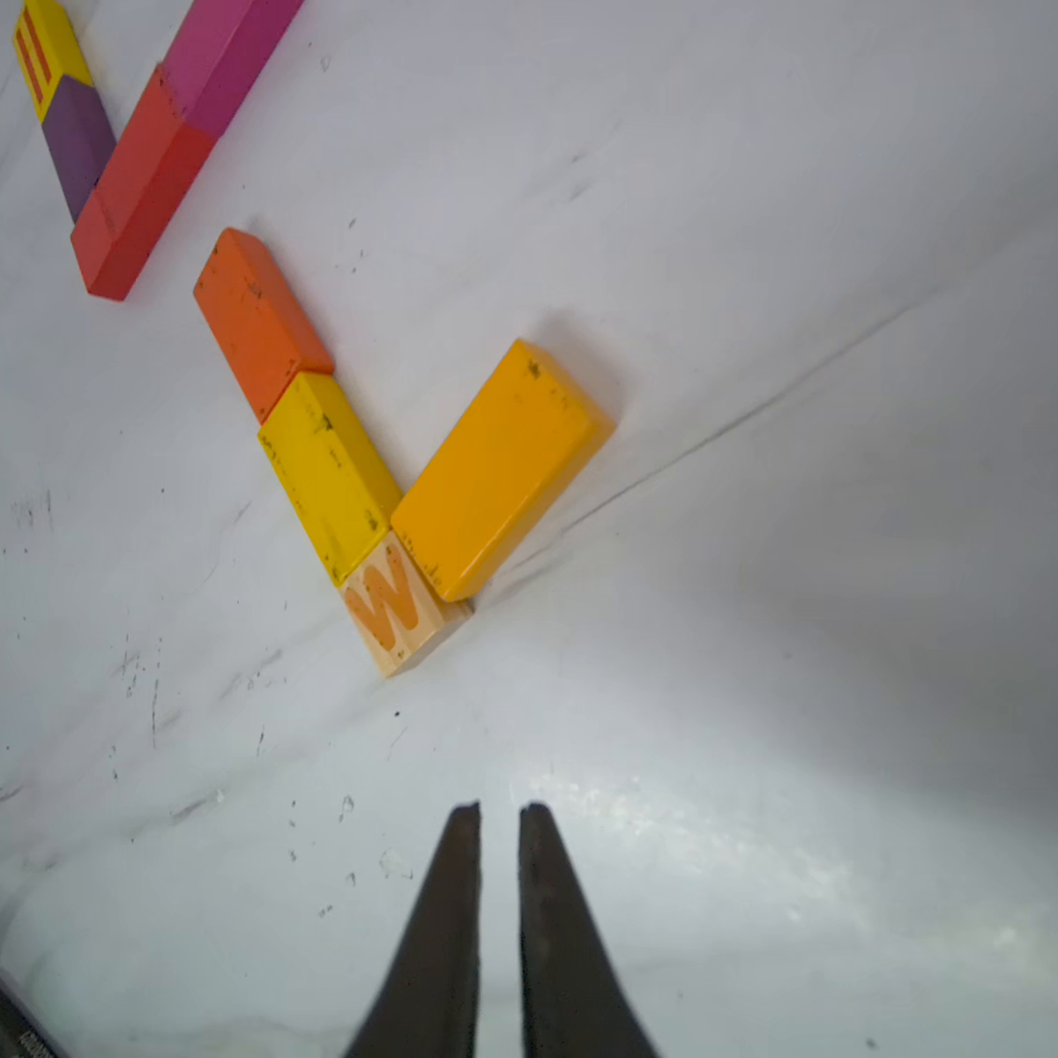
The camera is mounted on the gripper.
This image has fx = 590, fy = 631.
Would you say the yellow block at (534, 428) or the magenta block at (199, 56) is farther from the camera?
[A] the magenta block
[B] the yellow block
A
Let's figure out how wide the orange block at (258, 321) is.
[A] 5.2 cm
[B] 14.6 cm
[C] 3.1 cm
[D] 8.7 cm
C
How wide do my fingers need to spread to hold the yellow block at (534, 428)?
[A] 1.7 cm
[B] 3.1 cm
B
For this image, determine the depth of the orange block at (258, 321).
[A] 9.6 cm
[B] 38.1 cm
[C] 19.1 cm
C
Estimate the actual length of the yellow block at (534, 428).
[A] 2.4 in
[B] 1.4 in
A
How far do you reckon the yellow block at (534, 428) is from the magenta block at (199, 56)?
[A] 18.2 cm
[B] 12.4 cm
A
